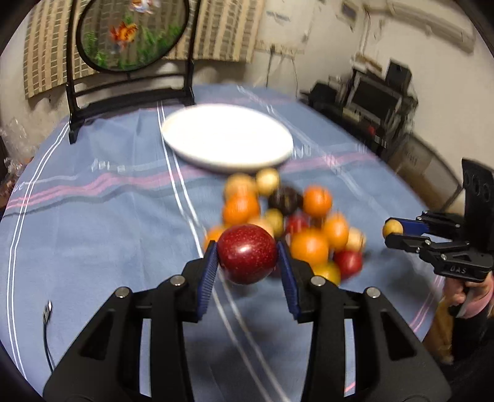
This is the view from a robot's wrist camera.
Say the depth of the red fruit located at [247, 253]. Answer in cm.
The red fruit located at [247, 253] sits 10.2cm from the camera.
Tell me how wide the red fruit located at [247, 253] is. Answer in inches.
From the image, the width of the red fruit located at [247, 253] is estimated at 1.4in.
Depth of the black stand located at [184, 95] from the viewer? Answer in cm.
The depth of the black stand located at [184, 95] is 46.6cm.
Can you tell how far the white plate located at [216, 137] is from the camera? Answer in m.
Measured from the camera, the white plate located at [216, 137] is 0.368m away.
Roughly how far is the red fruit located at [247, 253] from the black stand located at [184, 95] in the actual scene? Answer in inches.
The distance from the red fruit located at [247, 253] to the black stand located at [184, 95] is 20.3in.
